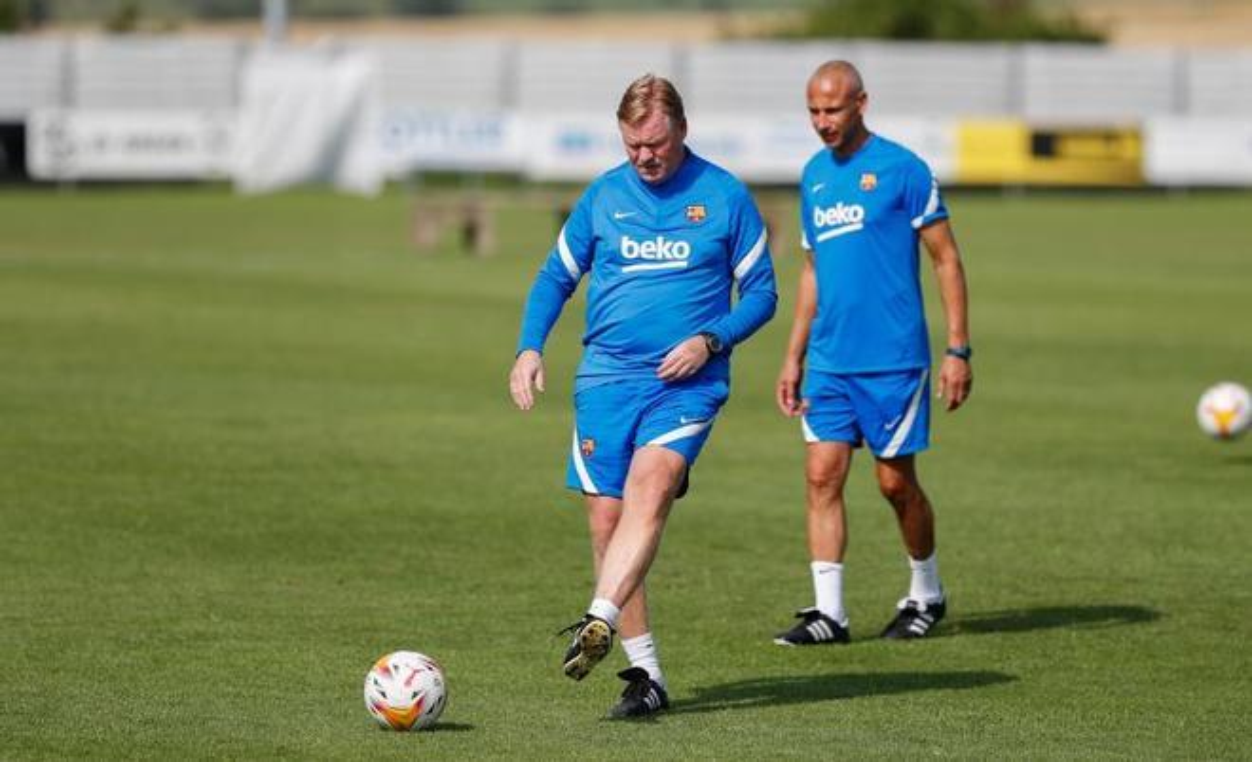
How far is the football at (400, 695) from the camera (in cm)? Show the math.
Edges: (363, 691), (447, 691)
Real span ≈ 29.5 cm
Apparent span = 447 - 363 = 84 px
Focal length ≈ 4940 px
Distance from the camera = focal length * real span / apparent span = 4940 * 29.5 / 84 = 1734.9 cm
